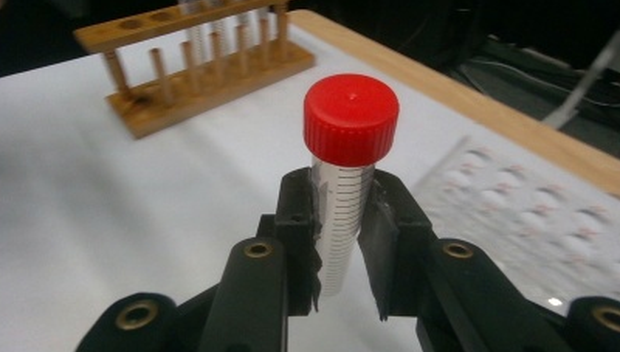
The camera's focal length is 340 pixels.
Point (321, 118) sits 2 inches from the camera.
The red-capped tube at (347, 172) sits 3 inches from the camera.
Point (254, 65) sits 16 inches from the camera.
Point (400, 151) sits 13 inches from the camera.
